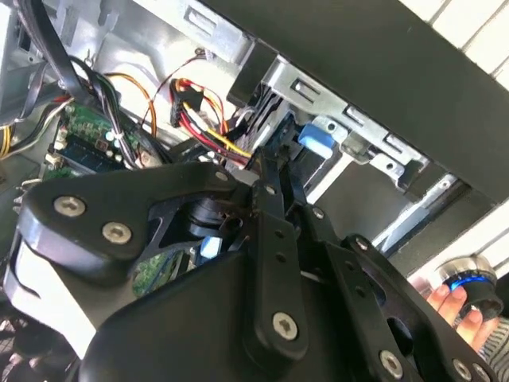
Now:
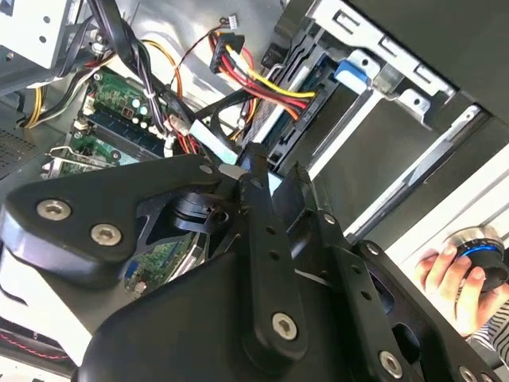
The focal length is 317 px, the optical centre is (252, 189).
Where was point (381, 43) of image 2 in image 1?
[345, 112]
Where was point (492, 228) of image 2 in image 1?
[484, 257]
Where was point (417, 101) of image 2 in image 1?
[390, 165]
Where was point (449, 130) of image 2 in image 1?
[425, 197]
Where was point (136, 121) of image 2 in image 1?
[110, 154]
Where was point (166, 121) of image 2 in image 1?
[138, 159]
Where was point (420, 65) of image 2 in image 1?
[389, 135]
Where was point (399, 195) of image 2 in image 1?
hidden
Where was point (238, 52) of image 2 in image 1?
[197, 109]
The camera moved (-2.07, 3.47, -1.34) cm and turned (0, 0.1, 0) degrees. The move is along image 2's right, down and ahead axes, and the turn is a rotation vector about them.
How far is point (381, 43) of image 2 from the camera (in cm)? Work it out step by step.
In image 1: (345, 112)
Lens distortion: small
With the camera's turn undone = (345, 112) rotated by (0, -0.1, 0) degrees = (344, 112)
Disparity in y = 112 - 43 = 69 px
Pixels from centre = 112 - 189 = -77 px
Depth = (focal length * move down - pixels from centre * move ahead) / disparity = (317 * 3.47 - (-77) * (-1.34)) / 69 = (1099.99 - 103.18) / 69 = 996.81 / 69 = 14.4 cm
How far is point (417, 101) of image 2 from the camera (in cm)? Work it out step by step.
In image 1: (390, 165)
Lens distortion: small
With the camera's turn undone = (390, 165) rotated by (0, -0.1, 0) degrees = (389, 165)
Disparity in y = 165 - 101 = 64 px
Pixels from centre = 165 - 189 = -24 px
Depth = (focal length * move down - pixels from centre * move ahead) / disparity = (317 * 3.47 - (-24) * (-1.34)) / 64 = (1099.99 - 32.16) / 64 = 1067.83 / 64 = 16.7 cm
